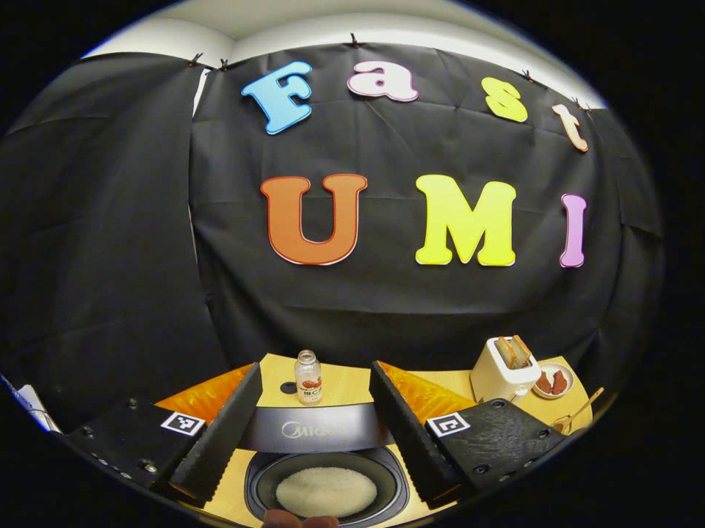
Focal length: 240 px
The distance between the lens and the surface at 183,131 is 0.526 meters.
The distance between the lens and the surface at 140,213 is 0.464 meters.
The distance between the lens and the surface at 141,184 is 0.446 meters.
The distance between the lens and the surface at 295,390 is 0.515 meters.
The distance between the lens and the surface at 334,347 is 0.734 meters.
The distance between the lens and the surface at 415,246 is 0.675 meters.
